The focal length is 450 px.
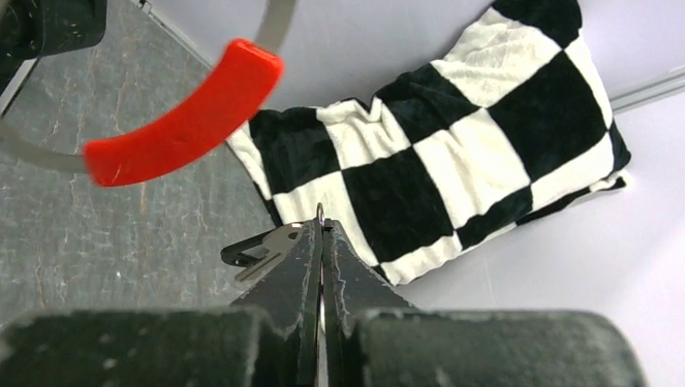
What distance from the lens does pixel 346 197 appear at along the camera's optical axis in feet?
2.261

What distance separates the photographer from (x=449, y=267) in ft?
2.945

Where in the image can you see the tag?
(186, 126)

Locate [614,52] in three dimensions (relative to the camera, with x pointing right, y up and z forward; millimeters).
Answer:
(467, 244, 771)

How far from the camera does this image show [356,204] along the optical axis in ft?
2.255

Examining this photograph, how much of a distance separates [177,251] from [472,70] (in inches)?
20.20

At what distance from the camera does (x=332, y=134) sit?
28.36 inches

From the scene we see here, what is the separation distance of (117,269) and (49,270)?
2.73 inches

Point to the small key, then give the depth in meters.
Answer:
(261,248), 0.169 meters

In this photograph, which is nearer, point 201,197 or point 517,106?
point 201,197

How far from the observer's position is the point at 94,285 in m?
0.439

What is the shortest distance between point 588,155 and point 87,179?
71.0 cm

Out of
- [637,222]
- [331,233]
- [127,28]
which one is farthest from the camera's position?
[637,222]

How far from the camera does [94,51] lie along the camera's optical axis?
1.715ft

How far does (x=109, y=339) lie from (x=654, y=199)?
905 mm

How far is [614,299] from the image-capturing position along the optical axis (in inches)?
28.41

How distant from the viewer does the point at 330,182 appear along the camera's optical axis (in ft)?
2.280

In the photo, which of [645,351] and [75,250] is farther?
[645,351]

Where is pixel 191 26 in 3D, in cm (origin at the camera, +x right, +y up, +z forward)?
(-24.0, 26.7, 69.3)
